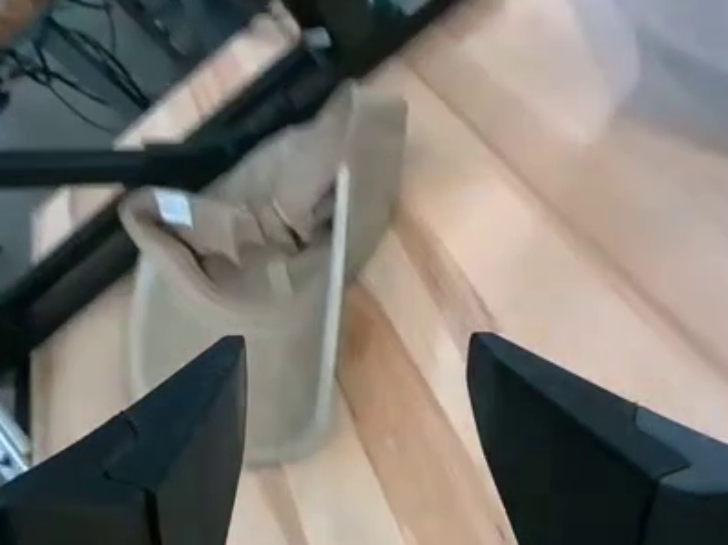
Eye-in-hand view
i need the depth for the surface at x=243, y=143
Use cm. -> Looks like 42.7 centimetres.
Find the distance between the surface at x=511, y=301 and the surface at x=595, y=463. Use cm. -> Looks like 21.9 centimetres.
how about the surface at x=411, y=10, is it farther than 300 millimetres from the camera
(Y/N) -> Y
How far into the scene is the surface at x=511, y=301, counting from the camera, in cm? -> Somewhere near 28.6 centimetres.
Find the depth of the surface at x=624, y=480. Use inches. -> I'd say 2.6 inches.
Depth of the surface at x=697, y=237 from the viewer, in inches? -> 10.2 inches from the camera.
